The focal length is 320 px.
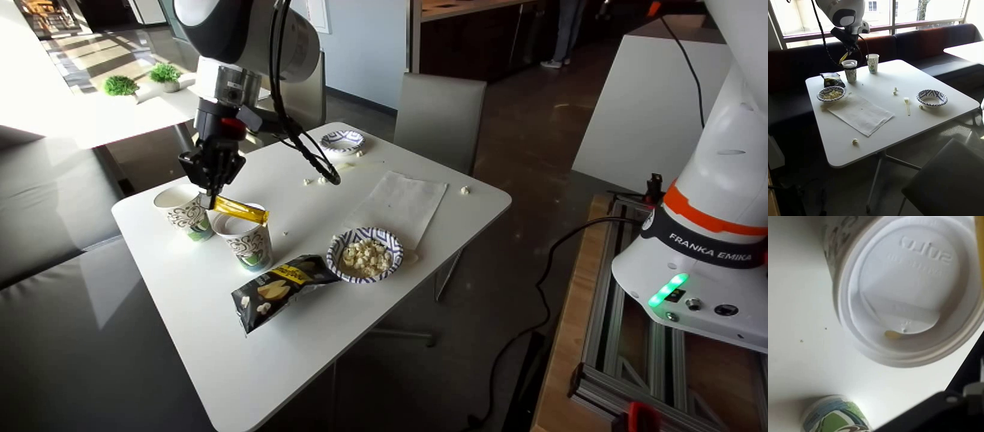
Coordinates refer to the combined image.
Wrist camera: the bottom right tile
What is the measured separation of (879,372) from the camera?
0.339 metres

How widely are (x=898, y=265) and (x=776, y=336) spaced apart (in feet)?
0.499

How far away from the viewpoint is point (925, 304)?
0.190 metres

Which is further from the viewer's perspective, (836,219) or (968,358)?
(968,358)

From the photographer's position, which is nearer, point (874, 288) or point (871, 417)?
point (874, 288)

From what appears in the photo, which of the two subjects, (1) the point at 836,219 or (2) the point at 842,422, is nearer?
(1) the point at 836,219

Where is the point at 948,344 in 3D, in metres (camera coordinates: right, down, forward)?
(0.045, 0.013, 0.195)

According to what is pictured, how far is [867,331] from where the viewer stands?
176mm

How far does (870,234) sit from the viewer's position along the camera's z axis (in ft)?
0.498

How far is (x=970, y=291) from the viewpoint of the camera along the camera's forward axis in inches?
7.49

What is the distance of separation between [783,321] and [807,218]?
84 mm

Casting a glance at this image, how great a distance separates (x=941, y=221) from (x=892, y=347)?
2.86 inches

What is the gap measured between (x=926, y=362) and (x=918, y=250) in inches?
2.58

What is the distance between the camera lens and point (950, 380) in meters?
0.381

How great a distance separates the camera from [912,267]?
0.580ft

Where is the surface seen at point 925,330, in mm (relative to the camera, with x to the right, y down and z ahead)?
(30, 4, 192)

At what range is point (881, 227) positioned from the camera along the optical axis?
15.1 cm

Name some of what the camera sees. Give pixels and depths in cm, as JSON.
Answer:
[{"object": "lid", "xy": [912, 276], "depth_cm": 17.9}]
